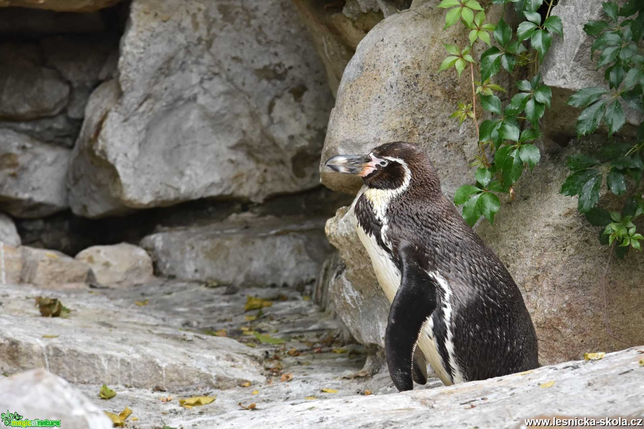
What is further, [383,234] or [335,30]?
[335,30]

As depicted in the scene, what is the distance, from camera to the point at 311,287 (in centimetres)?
1112

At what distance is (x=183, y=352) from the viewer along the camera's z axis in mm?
7340

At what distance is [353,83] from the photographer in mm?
7379

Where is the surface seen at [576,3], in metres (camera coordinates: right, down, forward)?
(1.04, -0.86, 5.97)

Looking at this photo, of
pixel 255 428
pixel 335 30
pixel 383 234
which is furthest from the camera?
pixel 335 30

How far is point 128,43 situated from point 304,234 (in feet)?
6.77

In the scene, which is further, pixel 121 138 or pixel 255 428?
pixel 121 138

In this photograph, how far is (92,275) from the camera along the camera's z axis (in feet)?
37.4

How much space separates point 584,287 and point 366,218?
42.4 inches

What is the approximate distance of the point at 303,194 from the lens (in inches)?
500

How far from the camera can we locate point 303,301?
417 inches

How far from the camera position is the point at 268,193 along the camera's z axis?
41.3ft

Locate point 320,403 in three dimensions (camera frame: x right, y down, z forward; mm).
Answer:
(-6, 602, 4645)

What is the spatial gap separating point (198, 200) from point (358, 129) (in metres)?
5.62

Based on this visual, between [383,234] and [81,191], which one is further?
[81,191]

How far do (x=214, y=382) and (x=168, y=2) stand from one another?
5403mm

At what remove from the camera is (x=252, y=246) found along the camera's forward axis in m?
11.6

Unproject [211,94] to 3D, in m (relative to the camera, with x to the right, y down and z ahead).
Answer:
(-0.91, -0.99, 12.15)

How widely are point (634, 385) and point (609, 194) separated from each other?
2.45 meters

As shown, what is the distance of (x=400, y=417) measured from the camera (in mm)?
4164

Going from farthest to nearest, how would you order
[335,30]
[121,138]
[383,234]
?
[121,138] → [335,30] → [383,234]

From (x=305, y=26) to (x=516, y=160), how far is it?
6094 mm
